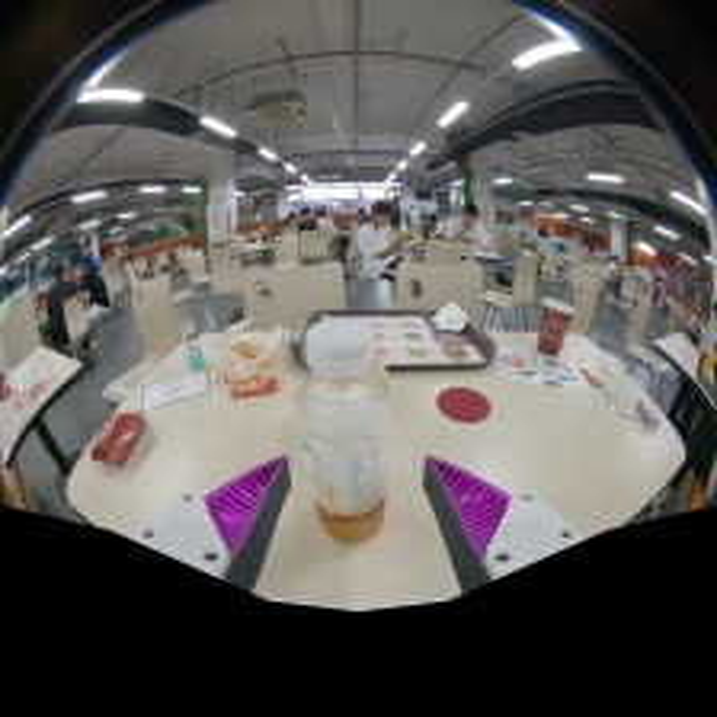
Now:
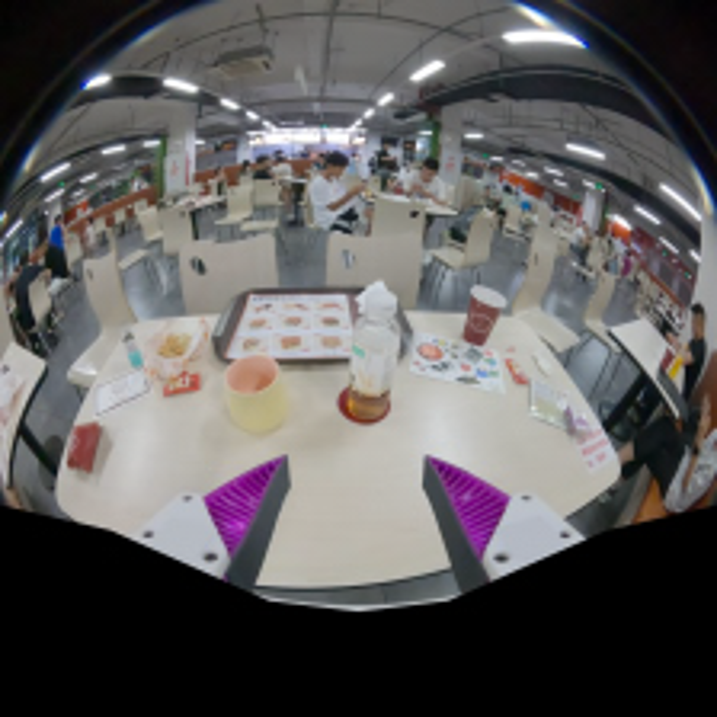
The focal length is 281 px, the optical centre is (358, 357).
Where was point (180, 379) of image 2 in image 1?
[253, 382]
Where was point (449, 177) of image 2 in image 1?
[486, 224]
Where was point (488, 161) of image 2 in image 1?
[518, 207]
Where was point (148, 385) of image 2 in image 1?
[212, 387]
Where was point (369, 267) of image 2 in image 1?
[437, 295]
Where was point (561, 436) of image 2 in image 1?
[638, 426]
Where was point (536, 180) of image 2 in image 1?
[564, 221]
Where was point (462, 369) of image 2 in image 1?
[545, 375]
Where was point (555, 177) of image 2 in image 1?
[581, 214]
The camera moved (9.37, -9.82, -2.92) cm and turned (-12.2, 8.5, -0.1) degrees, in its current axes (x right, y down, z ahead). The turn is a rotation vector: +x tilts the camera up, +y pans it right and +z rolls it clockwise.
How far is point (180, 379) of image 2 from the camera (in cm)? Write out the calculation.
Same point in image 1: (253, 382)
Lens distortion: too large to triangulate
Depth by eye ≈ 46.9 cm
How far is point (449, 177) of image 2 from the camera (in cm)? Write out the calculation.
Same point in image 1: (486, 224)
Lens distortion: too large to triangulate
Depth by eye ≈ 544.3 cm
